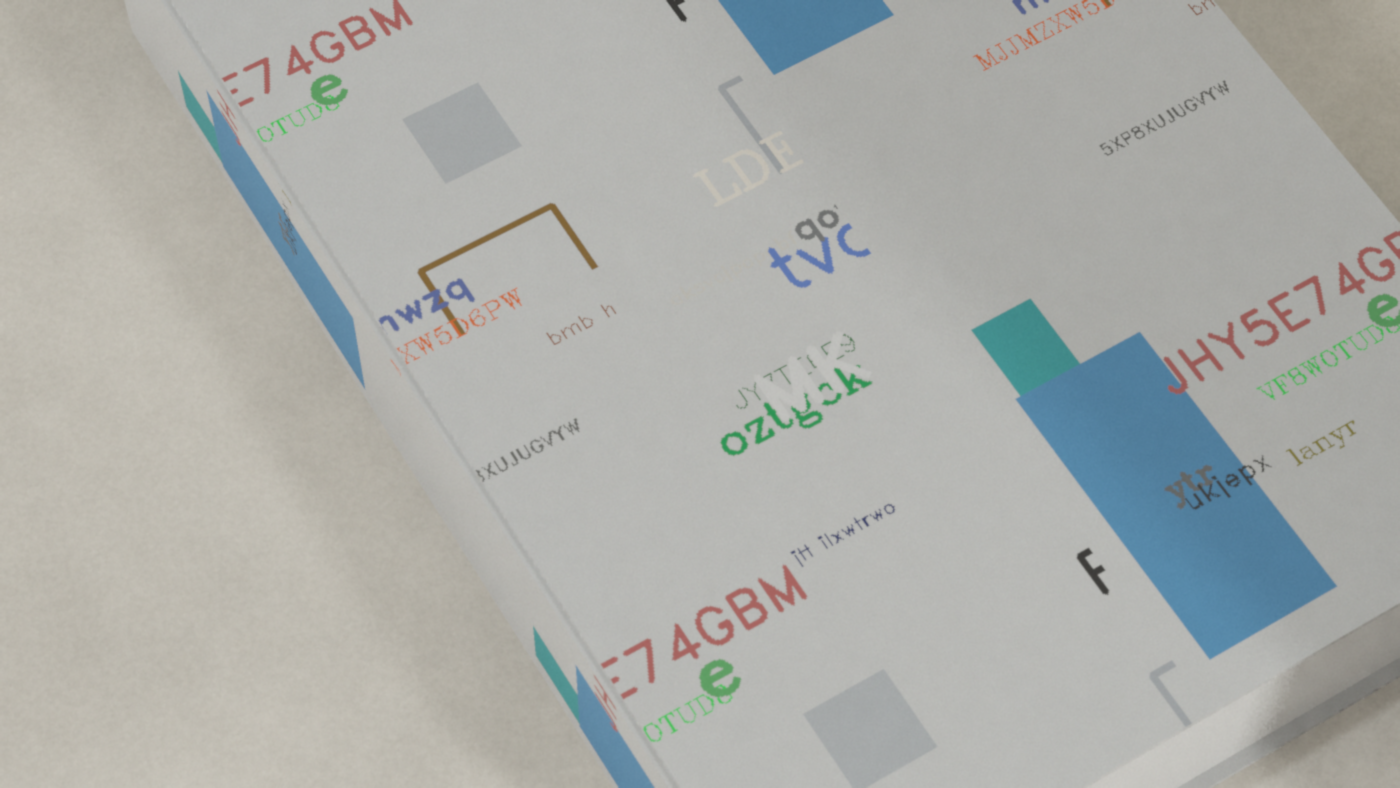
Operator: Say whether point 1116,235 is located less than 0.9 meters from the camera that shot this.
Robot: yes
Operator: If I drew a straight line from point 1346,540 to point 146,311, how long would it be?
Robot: approx 0.165 meters
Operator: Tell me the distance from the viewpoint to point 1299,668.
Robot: The camera is 0.407 meters from point 1299,668.
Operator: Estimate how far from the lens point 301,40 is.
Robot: Estimated at 0.440 meters.
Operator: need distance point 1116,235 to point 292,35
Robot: Estimated: 0.112 meters.
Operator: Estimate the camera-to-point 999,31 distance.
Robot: Somewhere near 0.442 meters.
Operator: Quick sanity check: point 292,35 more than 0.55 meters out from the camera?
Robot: no
